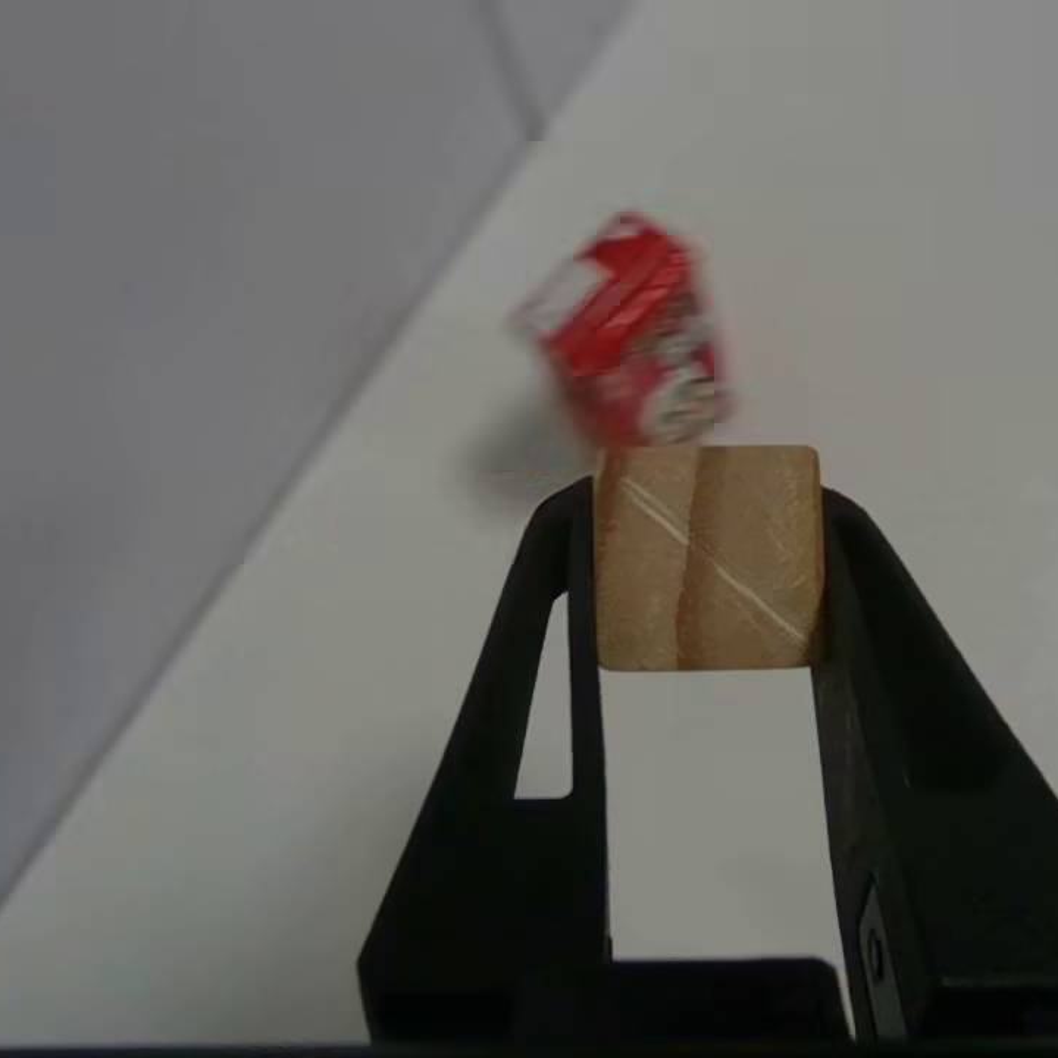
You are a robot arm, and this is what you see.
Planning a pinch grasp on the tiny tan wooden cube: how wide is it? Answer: 0.8 inches.
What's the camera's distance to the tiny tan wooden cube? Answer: 3.6 inches.
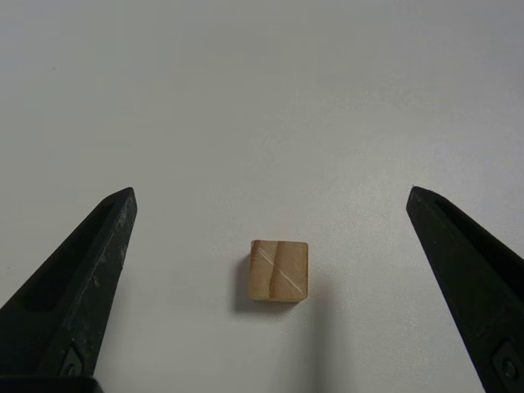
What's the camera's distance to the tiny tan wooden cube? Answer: 6.3 inches.
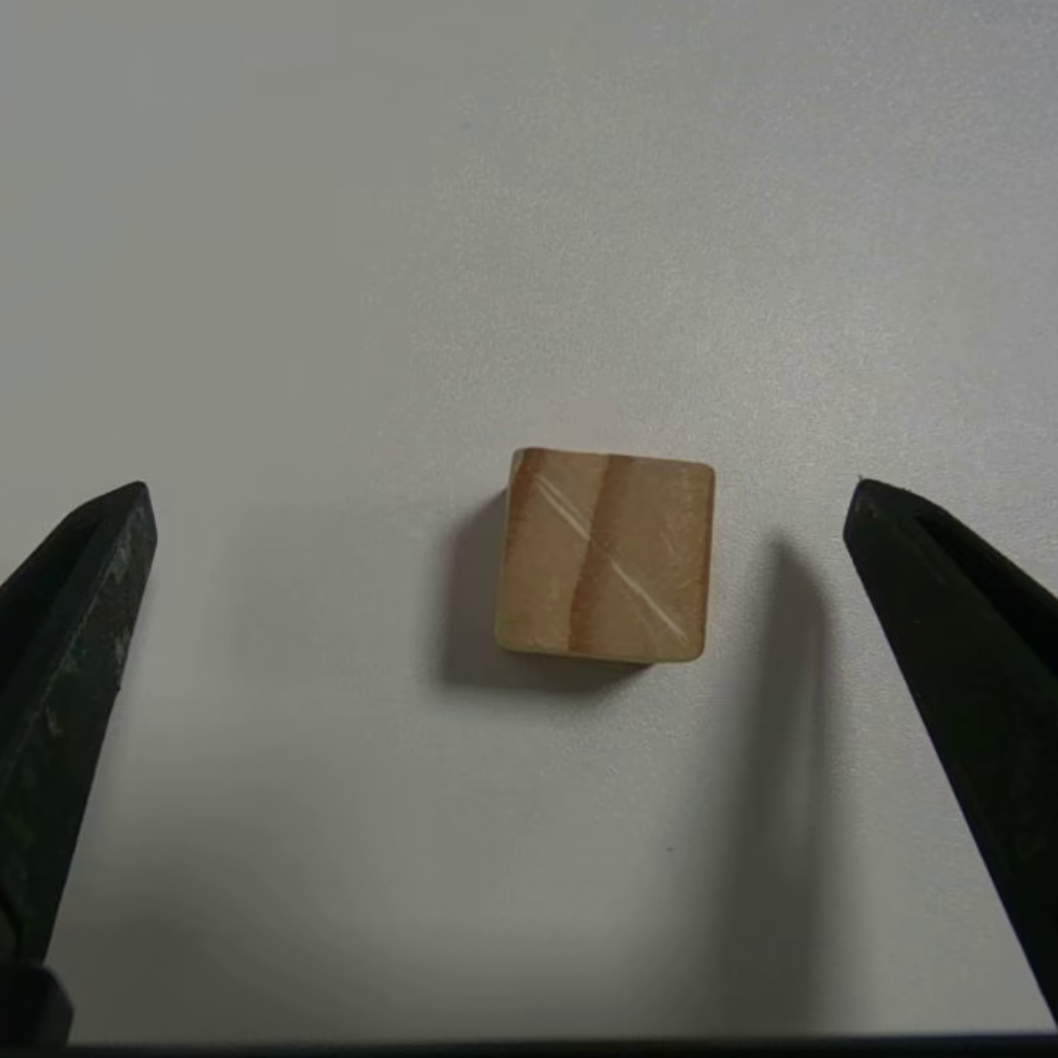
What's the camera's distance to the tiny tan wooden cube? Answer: 4.5 inches.
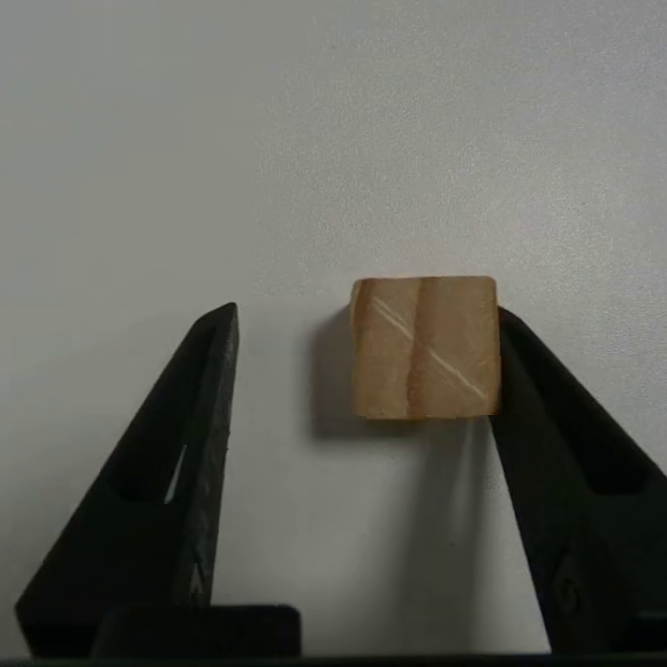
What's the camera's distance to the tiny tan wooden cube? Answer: 4.1 inches.
